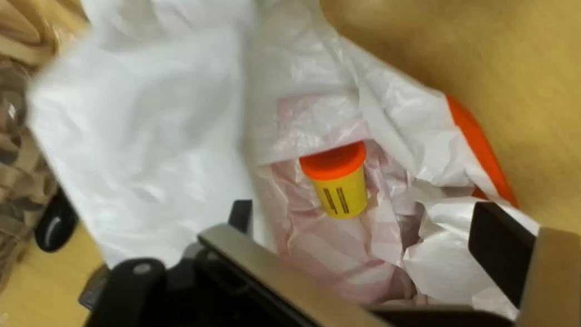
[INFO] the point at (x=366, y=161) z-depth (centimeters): 33
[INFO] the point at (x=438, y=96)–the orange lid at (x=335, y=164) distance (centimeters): 8
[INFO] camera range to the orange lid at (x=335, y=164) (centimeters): 30
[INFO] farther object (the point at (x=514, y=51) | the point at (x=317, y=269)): point at (x=317, y=269)
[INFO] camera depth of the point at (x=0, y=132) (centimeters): 28
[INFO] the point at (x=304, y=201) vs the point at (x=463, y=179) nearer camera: point at (x=463, y=179)
